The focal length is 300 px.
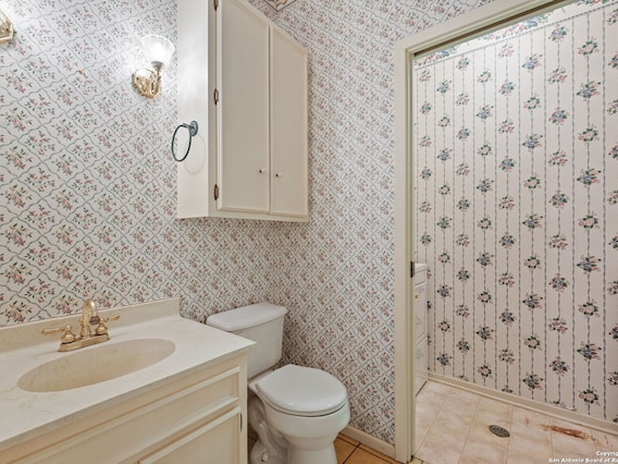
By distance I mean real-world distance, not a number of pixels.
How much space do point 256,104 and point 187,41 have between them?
41 centimetres

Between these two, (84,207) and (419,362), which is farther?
(419,362)

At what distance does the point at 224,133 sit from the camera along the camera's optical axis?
1.37 m

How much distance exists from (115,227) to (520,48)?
9.07 ft

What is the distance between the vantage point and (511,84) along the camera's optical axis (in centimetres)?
220

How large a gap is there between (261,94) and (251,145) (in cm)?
30

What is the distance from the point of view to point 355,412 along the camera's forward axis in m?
1.74

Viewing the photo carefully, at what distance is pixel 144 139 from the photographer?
1336 millimetres

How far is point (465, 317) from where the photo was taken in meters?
2.38

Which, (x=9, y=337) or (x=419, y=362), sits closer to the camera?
(x=9, y=337)

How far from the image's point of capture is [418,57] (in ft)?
5.20

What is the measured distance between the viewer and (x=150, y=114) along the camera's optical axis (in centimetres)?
136

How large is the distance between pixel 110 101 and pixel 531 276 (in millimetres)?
2665

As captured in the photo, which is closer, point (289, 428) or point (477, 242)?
point (289, 428)

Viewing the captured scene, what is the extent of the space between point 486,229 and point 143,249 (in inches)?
90.0

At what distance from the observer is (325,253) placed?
1877 mm

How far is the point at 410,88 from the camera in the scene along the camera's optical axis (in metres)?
1.59

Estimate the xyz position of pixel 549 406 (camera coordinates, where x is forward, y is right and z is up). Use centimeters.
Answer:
(206, 157, -114)

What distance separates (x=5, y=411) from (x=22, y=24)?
1.23 meters

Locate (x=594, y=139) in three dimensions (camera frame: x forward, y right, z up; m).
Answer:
(1.94, 1.74, 0.56)

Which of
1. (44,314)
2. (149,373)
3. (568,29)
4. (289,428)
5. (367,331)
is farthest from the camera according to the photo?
(568,29)

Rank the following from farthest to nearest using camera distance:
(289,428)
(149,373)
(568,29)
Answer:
(568,29) → (289,428) → (149,373)

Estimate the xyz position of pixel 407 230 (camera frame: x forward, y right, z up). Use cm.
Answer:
(157, 50, 1)
